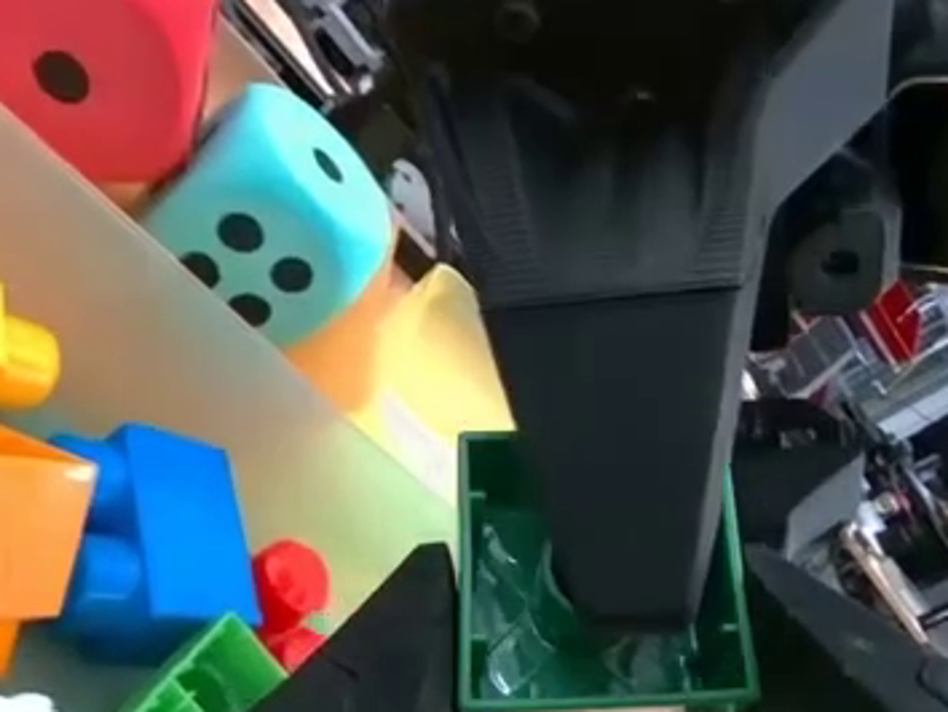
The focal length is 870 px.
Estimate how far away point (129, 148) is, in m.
0.298
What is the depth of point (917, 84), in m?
0.148
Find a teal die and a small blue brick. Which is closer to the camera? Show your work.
Teal die: at (269, 218), depth ≈ 32.2 cm
Small blue brick: at (162, 579), depth ≈ 23.3 cm
Compare the depths: 23.3 < 32.2
Closer to the camera: small blue brick
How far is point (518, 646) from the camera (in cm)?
10.3
